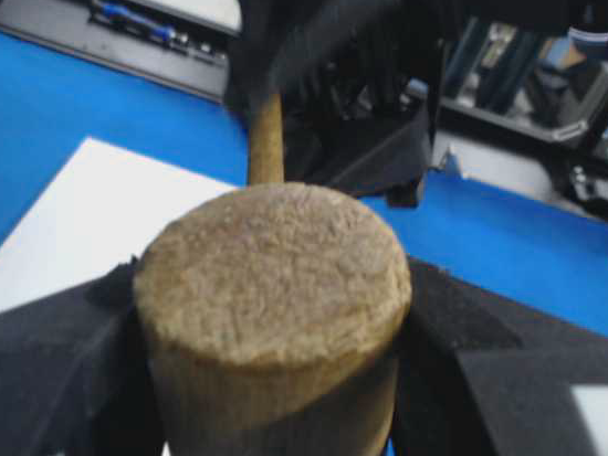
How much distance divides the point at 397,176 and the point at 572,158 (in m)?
0.662

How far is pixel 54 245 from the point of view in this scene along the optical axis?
0.472 meters

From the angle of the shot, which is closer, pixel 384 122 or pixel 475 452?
pixel 475 452

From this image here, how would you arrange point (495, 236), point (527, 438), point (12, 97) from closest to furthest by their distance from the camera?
point (527, 438), point (12, 97), point (495, 236)

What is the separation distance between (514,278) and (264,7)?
0.465 metres

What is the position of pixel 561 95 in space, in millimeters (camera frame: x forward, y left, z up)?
(3155, -1136, 587)

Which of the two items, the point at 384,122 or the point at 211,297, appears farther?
the point at 384,122

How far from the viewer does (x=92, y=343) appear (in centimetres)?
9.5

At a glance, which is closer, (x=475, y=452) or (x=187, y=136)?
(x=475, y=452)

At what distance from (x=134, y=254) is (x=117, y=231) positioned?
0.025m

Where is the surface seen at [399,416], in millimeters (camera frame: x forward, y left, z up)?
(124, -17, -33)

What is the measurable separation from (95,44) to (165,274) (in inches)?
26.65

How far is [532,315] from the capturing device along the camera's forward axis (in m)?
0.108

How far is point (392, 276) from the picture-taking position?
111 millimetres

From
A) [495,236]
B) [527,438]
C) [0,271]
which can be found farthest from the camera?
[495,236]

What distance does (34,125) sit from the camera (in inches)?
22.57

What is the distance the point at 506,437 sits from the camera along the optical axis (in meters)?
0.075

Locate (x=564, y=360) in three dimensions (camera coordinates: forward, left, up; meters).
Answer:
(0.086, -0.032, -0.016)

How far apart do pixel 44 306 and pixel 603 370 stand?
0.080m

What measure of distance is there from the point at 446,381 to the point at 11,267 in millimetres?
405

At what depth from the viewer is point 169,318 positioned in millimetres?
101

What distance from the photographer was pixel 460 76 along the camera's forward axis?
1899 millimetres

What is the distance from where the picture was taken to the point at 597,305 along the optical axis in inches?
24.87
